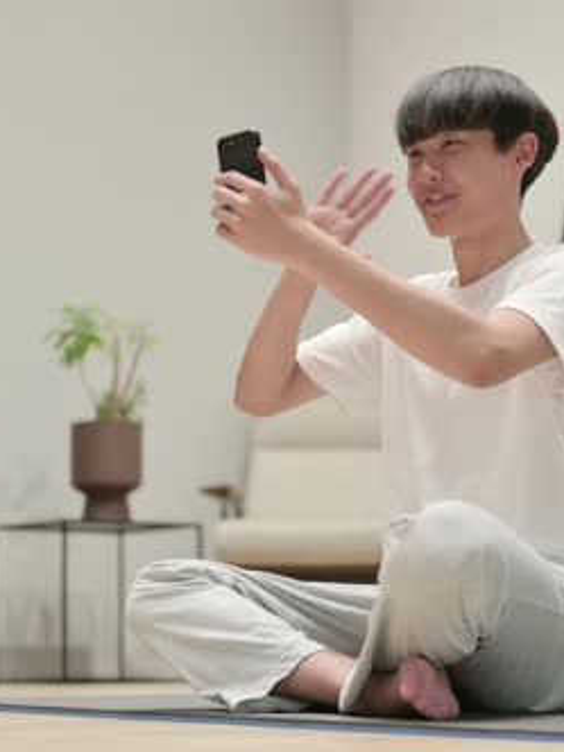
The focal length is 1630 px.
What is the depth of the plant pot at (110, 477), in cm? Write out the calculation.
Opposite edges: (106, 419), (106, 522)
Actual size ≈ 27.9 cm
Size in pixels = 522 − 419 = 103 px
Distance from the camera = focal length × actual size ÷ size in pixels = 1630 × 27.9 ÷ 103 = 441.5 cm
